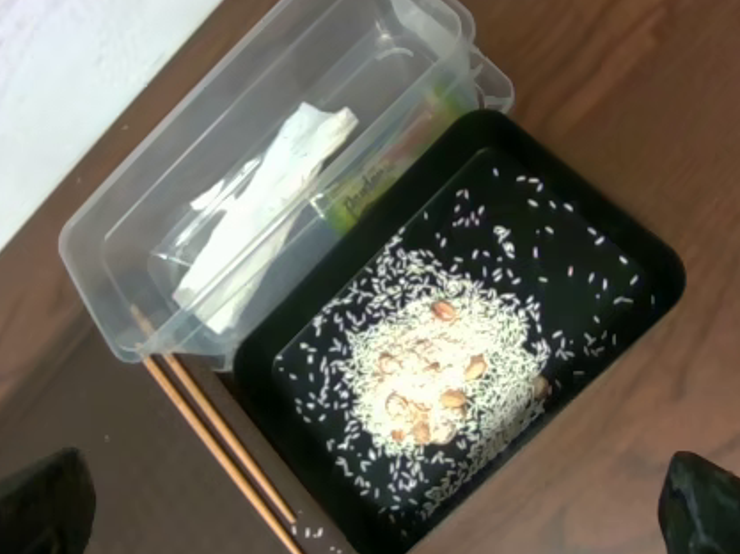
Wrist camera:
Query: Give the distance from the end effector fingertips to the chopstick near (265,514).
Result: 14.5 inches
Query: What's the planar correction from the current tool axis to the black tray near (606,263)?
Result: 6.1 inches right, 2.8 inches down
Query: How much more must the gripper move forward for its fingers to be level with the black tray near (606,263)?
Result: 11.2 inches
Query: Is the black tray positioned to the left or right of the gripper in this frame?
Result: Right
